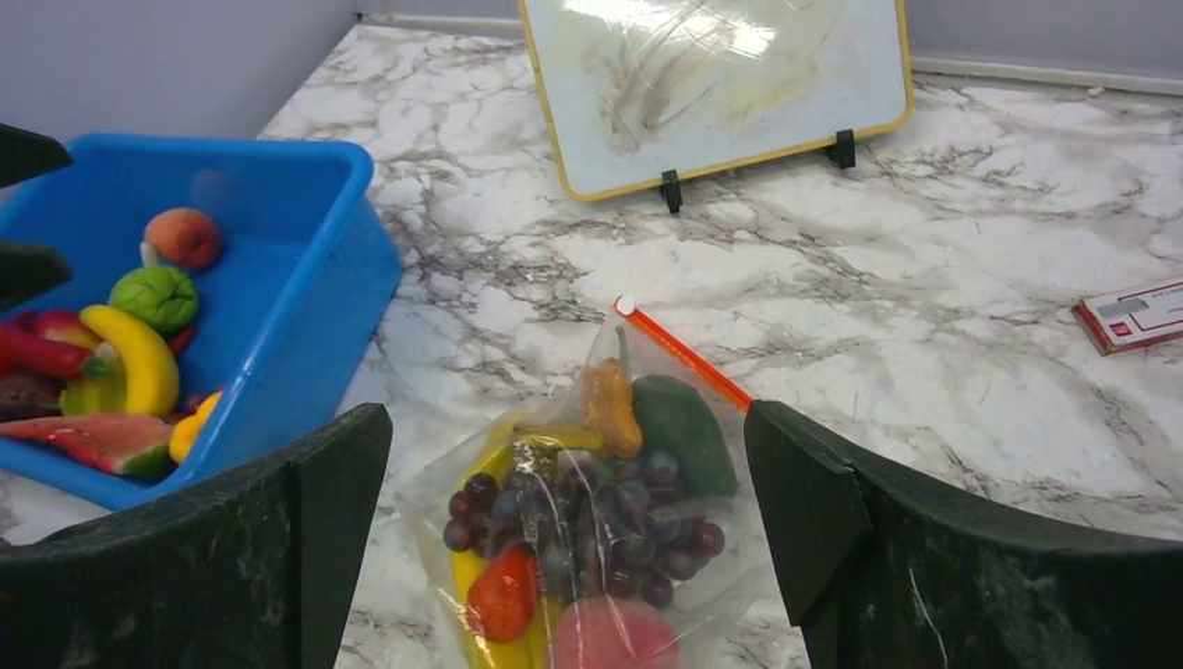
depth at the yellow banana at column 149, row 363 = 0.508 metres
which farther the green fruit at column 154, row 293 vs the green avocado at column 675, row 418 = The green fruit
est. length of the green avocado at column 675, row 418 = 0.084 metres
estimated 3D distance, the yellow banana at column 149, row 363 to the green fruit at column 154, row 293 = 0.094 metres
